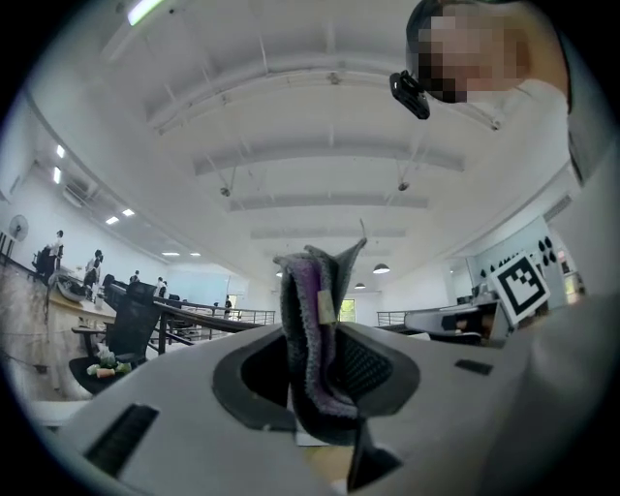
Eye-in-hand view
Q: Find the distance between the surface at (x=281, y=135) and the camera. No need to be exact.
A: 2.1 metres
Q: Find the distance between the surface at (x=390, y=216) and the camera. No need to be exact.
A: 4.0 metres
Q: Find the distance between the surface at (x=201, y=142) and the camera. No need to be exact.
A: 2.0 metres
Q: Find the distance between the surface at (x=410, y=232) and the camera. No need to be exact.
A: 4.7 metres
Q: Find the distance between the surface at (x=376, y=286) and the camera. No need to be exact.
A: 7.4 metres
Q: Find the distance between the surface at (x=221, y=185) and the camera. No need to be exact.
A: 2.9 metres
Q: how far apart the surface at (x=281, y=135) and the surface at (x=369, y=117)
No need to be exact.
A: 1.5 metres
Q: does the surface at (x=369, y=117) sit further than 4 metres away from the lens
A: nope
